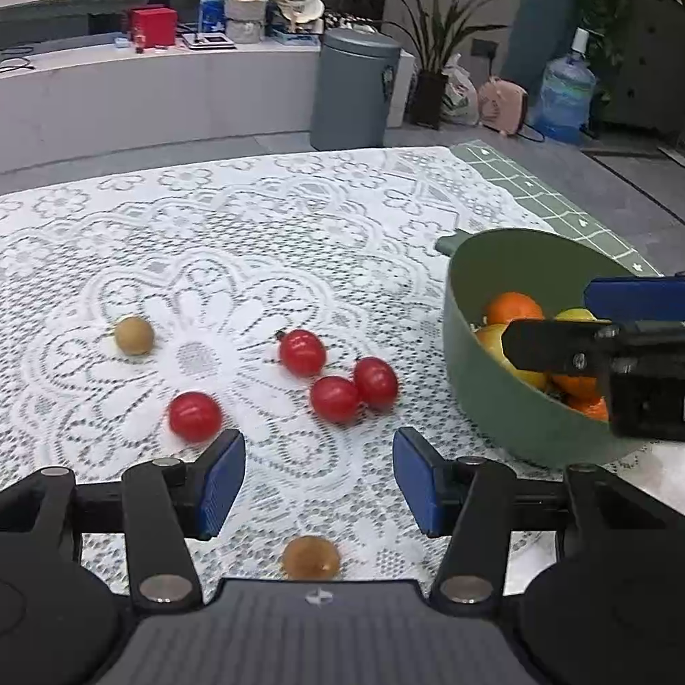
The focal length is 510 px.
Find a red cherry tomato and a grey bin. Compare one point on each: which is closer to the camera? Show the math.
Red cherry tomato: at (195, 415), depth ≈ 28.1 cm
Grey bin: at (358, 62), depth ≈ 140.6 cm
Comparison: 28.1 < 140.6
Closer to the camera: red cherry tomato
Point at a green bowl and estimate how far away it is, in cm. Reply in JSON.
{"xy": [546, 267], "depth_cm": 38.5}
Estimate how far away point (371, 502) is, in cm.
27.8
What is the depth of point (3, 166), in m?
1.306
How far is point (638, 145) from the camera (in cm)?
257.7
